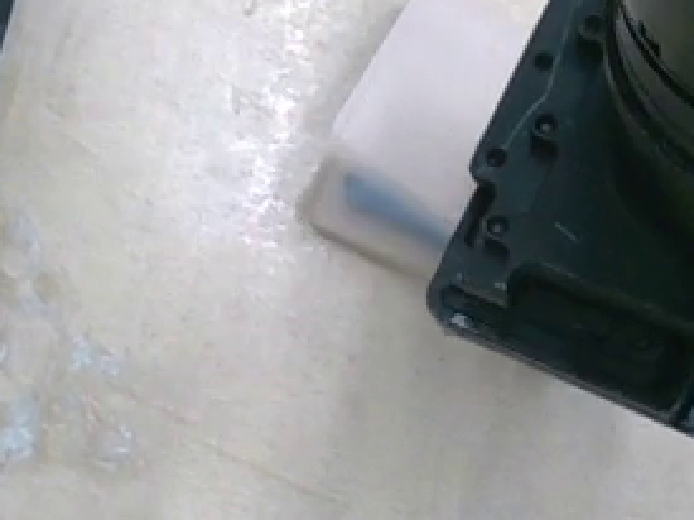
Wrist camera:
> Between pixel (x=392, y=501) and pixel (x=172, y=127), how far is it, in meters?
0.119 m
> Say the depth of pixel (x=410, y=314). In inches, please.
12.0 in
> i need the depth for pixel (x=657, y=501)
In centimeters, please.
30.5 cm
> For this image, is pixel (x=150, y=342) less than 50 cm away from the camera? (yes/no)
yes
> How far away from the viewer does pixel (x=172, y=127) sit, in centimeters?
30.8 cm
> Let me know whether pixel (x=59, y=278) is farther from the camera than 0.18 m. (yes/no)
yes
